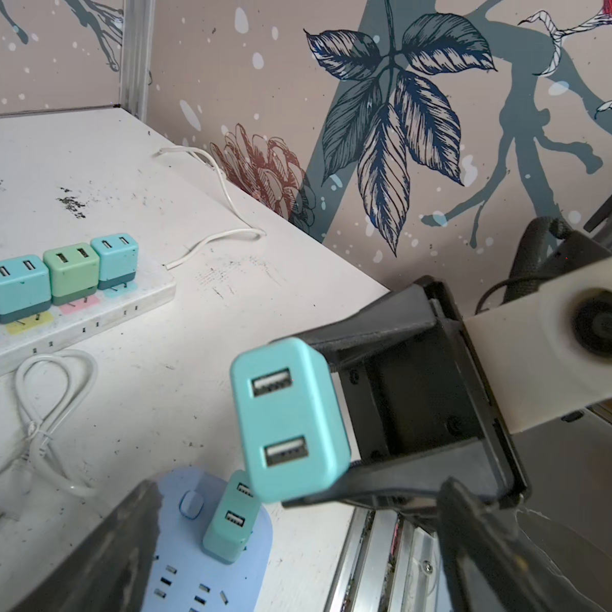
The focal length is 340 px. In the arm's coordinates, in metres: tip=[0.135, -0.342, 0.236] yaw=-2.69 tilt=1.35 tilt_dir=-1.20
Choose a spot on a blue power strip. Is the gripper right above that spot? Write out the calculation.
Blue power strip: at (190, 583)
Going straight down, the gripper lands at: (293, 497)
Offset right in the picture ≈ 0.002 m
Offset up in the picture ≈ 0.022 m (measured in the arm's xy plane; from this camera angle, the point appears below the landing spot)
Picture right, in the arm's axes = (cos(yaw), sin(yaw)) = (cos(-2.69), sin(-2.69)) = (-0.900, -0.436)
Picture up, in the arm's axes = (-sin(yaw), cos(yaw)) = (0.436, -0.900)
Move = offset right × picture right + offset up × picture up = 0.002 × (-0.900, -0.436) + 0.022 × (0.436, -0.900) = (0.008, -0.021) m
Goal = tip + move = (0.135, -0.342) + (0.008, -0.021) = (0.143, -0.363) m
Length of the move = √(0.008² + (-0.021)²) = 0.022 m
Lined up (within 0.02 m)? 0.022 ≥ 0.02, so no
